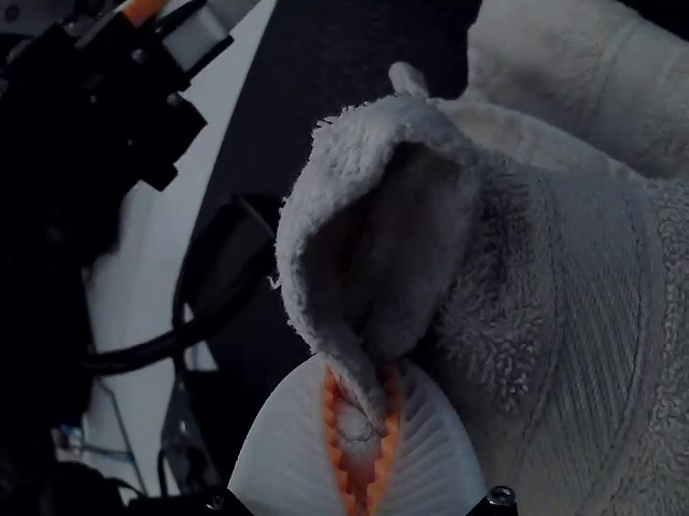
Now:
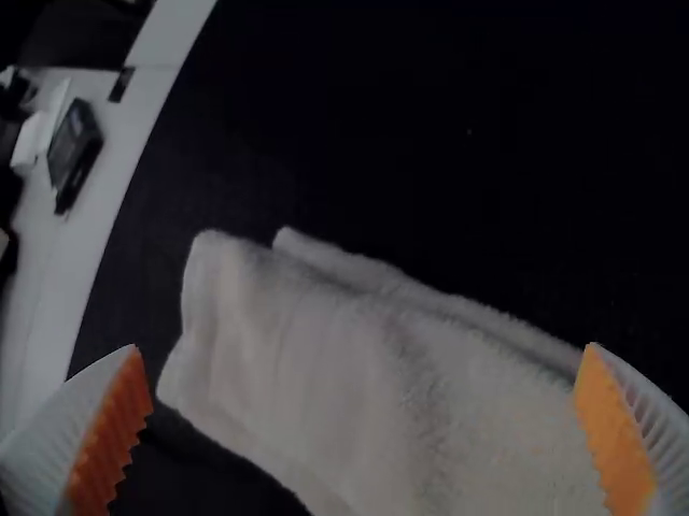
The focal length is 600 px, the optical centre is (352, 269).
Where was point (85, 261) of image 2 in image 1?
[238, 50]
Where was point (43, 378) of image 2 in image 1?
[182, 182]
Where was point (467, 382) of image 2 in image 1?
out of view
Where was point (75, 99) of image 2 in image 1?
out of view
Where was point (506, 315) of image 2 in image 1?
out of view
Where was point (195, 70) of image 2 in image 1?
out of view
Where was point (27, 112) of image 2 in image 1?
out of view
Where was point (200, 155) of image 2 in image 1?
out of view
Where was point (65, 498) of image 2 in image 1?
on the gripper
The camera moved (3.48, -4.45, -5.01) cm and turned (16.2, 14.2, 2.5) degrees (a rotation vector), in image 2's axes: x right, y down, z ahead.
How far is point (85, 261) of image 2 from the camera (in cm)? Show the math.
In image 1: (238, 50)
Lens distortion: too large to triangulate
Estimated depth ≈ 57.1 cm
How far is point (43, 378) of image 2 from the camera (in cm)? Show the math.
In image 1: (182, 182)
Lens distortion: too large to triangulate
Estimated depth ≈ 59.9 cm
